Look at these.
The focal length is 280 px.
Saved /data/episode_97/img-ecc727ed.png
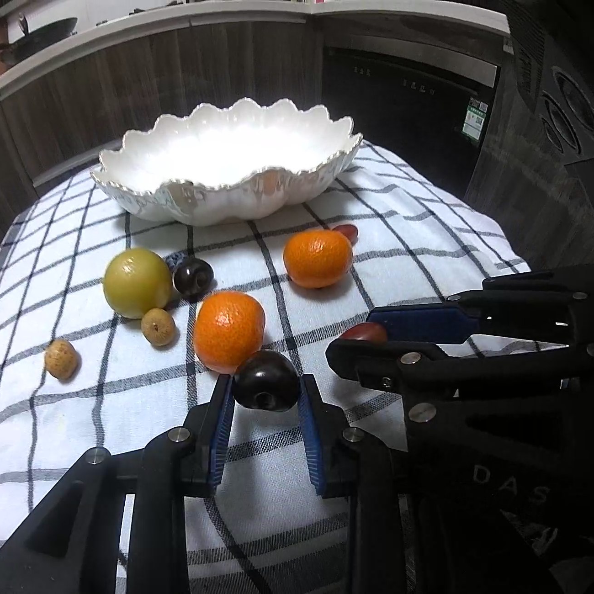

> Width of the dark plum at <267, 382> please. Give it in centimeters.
2.7 cm
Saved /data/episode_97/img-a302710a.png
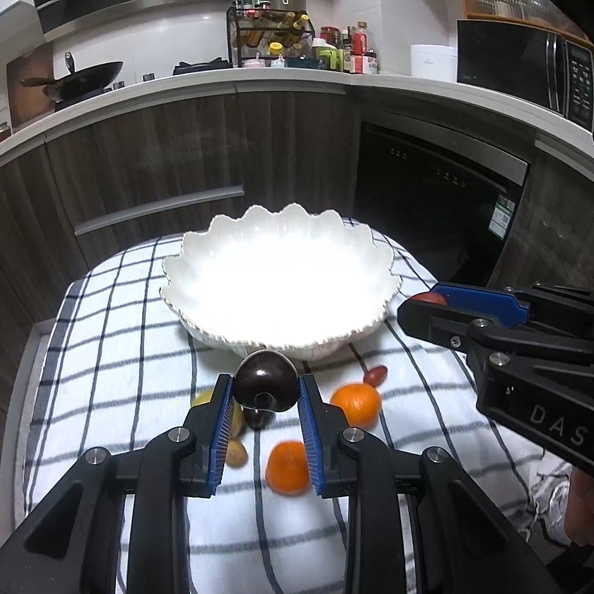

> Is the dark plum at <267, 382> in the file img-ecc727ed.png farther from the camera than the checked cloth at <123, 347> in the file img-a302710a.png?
no
